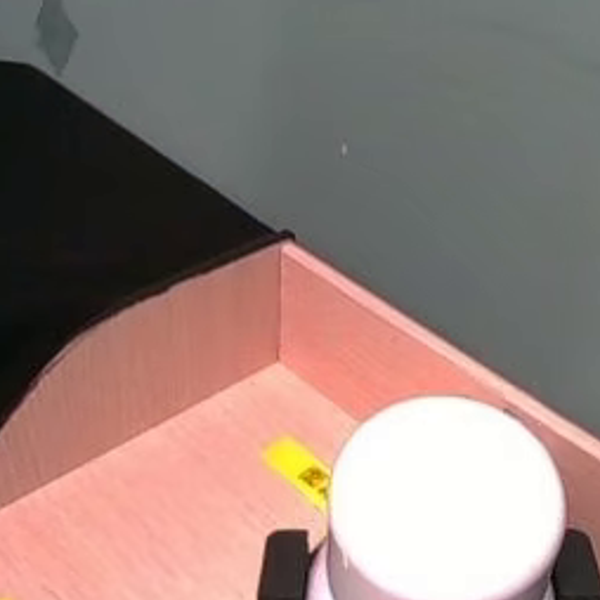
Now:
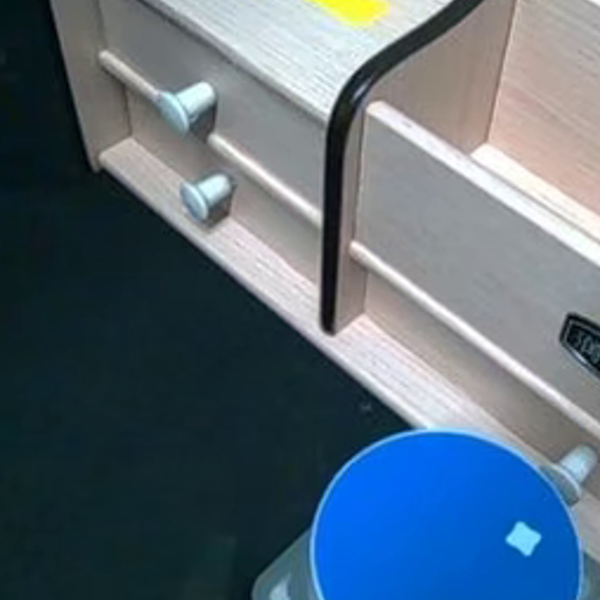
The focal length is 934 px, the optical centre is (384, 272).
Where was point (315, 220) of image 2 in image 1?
out of view
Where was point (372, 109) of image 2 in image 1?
out of view
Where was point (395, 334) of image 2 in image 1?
out of view
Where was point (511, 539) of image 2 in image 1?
out of view
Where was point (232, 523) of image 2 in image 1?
out of view
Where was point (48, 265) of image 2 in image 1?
out of view
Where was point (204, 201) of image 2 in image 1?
out of view
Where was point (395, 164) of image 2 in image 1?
out of view
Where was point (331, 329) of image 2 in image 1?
out of view
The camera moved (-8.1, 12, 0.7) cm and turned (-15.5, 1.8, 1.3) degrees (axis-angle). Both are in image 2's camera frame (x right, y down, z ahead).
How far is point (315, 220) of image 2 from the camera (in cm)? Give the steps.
Same point in image 1: out of view, so can't triangulate
Estimated depth ≈ 25.2 cm
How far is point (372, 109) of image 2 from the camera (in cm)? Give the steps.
Same point in image 1: out of view, so can't triangulate
Estimated depth ≈ 21.1 cm
